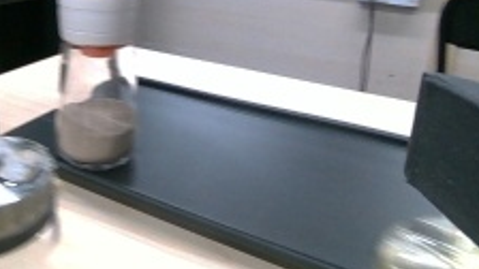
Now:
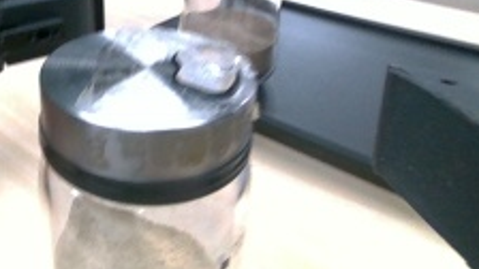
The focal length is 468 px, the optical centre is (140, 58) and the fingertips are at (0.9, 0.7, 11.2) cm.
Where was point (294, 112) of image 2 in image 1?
[150, 182]
